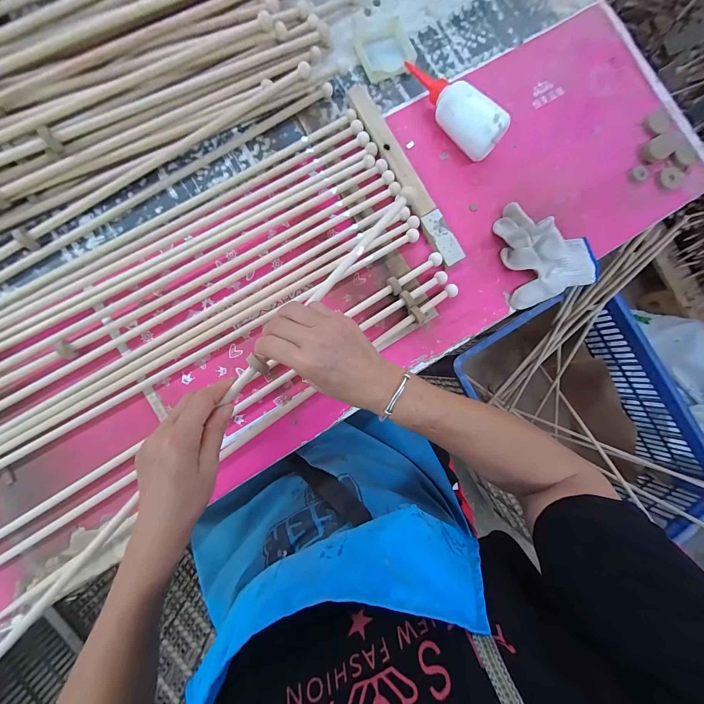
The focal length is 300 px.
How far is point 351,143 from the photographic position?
434 millimetres

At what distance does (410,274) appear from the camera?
428 millimetres

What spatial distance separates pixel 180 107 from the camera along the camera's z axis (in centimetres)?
40.0

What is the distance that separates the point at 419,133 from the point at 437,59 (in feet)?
0.413

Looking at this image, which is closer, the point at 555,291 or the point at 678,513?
the point at 555,291

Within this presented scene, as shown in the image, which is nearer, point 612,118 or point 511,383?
point 612,118

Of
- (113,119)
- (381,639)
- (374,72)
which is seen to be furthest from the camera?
(374,72)

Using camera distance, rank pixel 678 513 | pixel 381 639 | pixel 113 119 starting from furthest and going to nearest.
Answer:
pixel 678 513 > pixel 113 119 > pixel 381 639

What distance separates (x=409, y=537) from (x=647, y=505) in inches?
37.68

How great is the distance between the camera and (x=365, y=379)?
294mm

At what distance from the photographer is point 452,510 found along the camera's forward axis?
40.3cm

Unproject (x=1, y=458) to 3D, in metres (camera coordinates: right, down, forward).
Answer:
(-0.434, 0.132, 0.371)

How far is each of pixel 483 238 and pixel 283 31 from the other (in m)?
0.395

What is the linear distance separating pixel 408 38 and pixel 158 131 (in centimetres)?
39.3

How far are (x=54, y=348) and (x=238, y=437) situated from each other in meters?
0.251

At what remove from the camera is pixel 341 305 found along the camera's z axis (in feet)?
1.402

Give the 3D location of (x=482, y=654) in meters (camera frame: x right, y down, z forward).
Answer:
(0.072, 0.166, 0.164)

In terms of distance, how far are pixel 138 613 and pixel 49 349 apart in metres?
0.322

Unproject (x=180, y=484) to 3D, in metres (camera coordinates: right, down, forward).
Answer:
(-0.151, 0.116, 0.262)

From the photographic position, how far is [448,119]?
42.2 cm

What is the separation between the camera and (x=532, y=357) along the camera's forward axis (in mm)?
848

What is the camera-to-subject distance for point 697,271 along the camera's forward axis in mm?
1026
